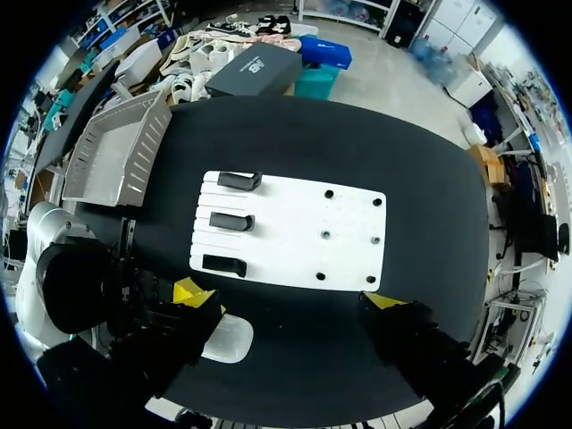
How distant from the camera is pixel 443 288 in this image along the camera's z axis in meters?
0.27

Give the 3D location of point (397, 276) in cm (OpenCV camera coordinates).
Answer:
(18.0, 8.7, 27.1)

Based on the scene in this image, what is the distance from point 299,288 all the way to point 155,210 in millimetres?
287

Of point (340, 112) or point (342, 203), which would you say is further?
point (340, 112)

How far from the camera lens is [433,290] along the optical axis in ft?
0.88

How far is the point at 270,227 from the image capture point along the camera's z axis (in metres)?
0.27

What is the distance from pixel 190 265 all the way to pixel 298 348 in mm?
215

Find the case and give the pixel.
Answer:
(228,340)

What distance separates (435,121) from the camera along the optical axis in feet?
3.96

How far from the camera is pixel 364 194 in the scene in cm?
28.0

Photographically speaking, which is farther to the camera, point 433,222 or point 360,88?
point 360,88

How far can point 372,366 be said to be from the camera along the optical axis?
0.820ft

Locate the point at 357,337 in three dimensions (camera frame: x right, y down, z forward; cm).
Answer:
(11.1, 18.7, 25.8)

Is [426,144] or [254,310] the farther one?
[426,144]

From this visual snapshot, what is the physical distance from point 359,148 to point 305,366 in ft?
1.28

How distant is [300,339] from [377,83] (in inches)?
76.56

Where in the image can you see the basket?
(121, 147)

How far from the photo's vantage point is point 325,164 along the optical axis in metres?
0.29

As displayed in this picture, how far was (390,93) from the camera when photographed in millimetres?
1225
